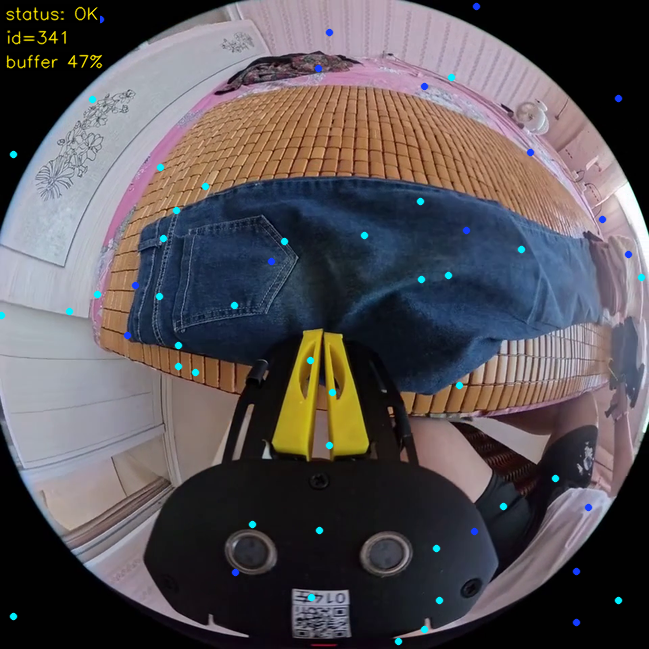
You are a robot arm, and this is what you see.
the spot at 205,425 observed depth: 71.9 cm
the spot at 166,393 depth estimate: 71.7 cm
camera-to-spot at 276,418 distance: 6.9 cm
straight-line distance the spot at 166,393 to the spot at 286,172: 104.1 cm
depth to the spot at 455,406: 18.6 cm
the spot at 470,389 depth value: 18.4 cm
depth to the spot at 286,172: 21.5 cm
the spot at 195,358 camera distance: 20.4 cm
